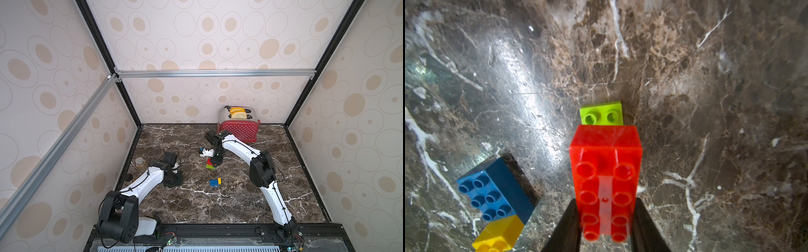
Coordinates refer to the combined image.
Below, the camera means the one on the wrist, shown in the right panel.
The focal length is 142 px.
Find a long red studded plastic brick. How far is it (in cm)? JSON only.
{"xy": [605, 150], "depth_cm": 6.2}
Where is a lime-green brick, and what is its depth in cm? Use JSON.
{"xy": [602, 114], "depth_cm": 10.7}
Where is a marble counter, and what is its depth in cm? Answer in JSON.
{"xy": [710, 87], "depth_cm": 10.7}
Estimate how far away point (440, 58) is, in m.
0.107
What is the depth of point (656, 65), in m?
0.103
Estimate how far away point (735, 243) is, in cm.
16.1
